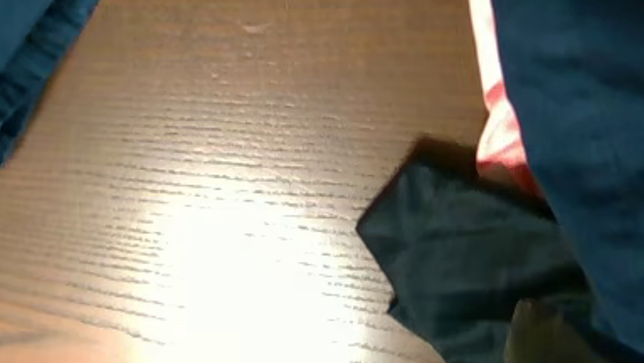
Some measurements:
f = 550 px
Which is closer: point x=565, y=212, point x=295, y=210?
point x=565, y=212
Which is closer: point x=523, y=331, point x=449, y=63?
point x=523, y=331
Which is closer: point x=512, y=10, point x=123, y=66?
point x=512, y=10
